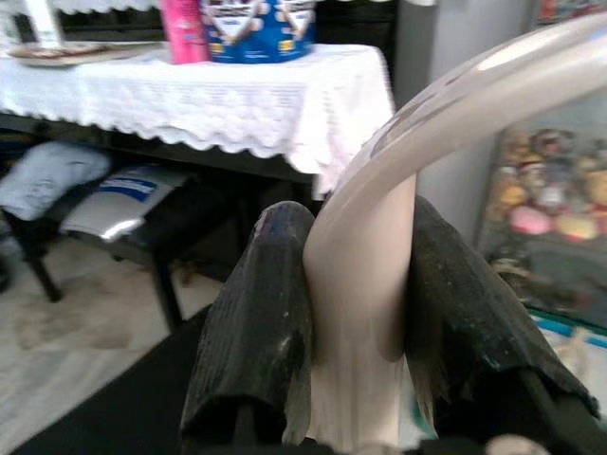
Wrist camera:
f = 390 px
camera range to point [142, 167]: 86.1 centimetres
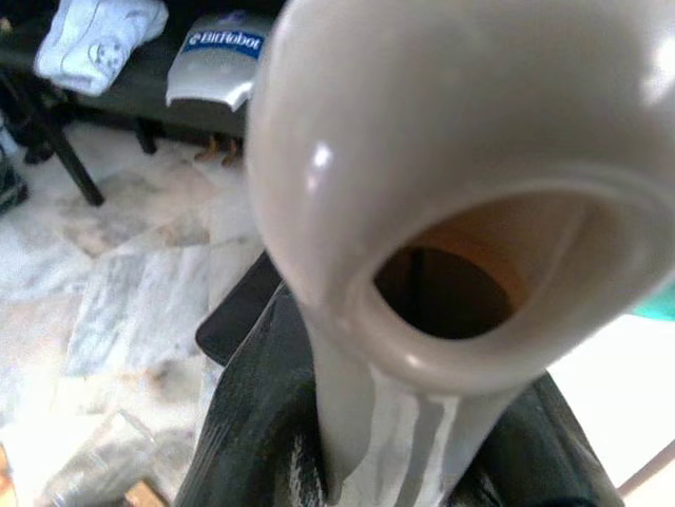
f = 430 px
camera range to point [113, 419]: 82.0 centimetres
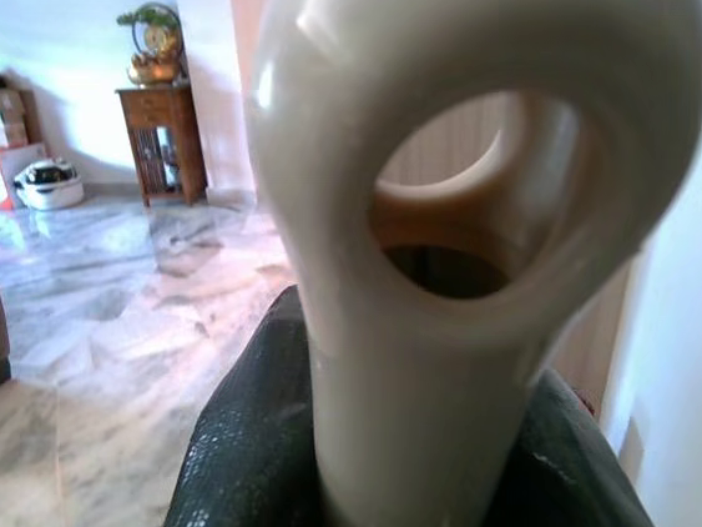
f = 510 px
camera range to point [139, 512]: 97.2 centimetres
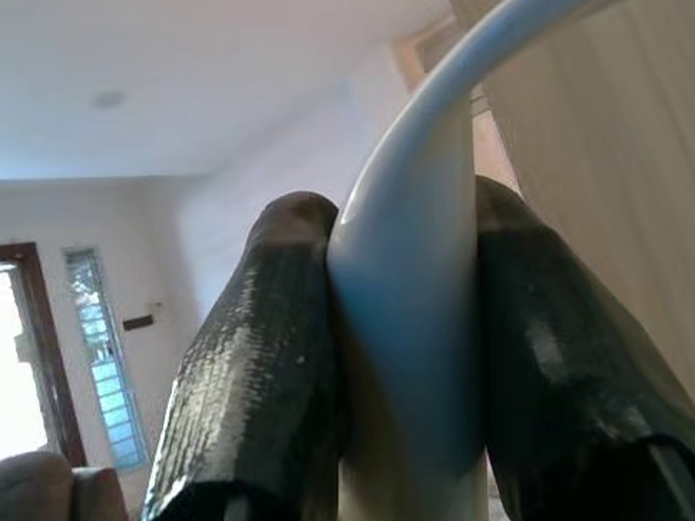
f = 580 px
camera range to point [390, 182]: 6.4 centimetres
